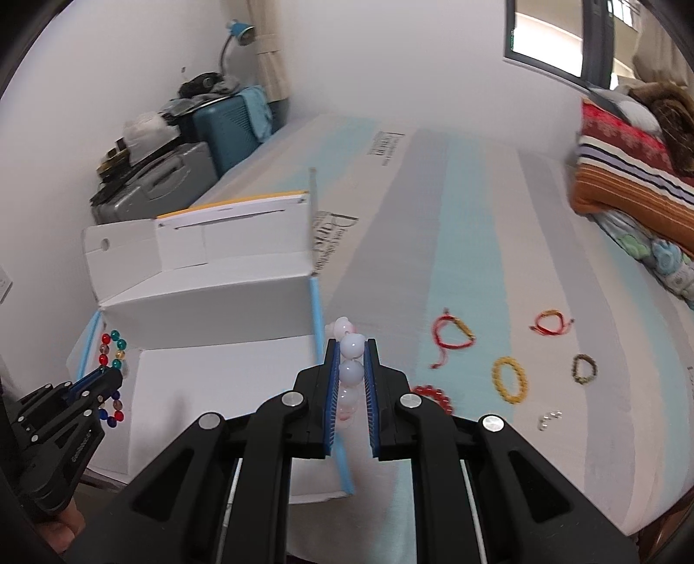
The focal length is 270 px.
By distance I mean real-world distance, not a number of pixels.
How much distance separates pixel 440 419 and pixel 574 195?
3.240 feet

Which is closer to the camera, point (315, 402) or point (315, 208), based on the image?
point (315, 402)

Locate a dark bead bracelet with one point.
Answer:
(584, 369)

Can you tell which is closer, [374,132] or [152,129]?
[152,129]

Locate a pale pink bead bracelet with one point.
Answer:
(351, 347)

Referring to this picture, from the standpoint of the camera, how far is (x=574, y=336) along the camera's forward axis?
1.158 feet

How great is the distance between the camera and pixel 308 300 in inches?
12.81

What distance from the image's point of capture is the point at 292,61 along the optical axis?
89.0 cm

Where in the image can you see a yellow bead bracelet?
[510,380]

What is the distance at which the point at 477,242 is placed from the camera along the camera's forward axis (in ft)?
1.754

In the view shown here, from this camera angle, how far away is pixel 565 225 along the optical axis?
1.980ft

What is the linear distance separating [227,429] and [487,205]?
29.29 inches

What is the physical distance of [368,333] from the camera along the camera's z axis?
1.254 feet

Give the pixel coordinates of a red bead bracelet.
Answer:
[434, 397]

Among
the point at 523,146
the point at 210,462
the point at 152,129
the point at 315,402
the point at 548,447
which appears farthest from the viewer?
the point at 523,146

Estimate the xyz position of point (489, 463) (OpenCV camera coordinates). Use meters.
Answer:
(0.033, 0.044, 0.048)

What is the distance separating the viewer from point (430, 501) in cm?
3.9

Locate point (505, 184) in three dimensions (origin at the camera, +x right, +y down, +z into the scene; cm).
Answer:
(48.9, -31.8, 72.2)

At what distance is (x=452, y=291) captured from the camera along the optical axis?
438 millimetres

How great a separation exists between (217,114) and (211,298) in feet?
2.704

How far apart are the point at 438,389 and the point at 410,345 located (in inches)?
3.03
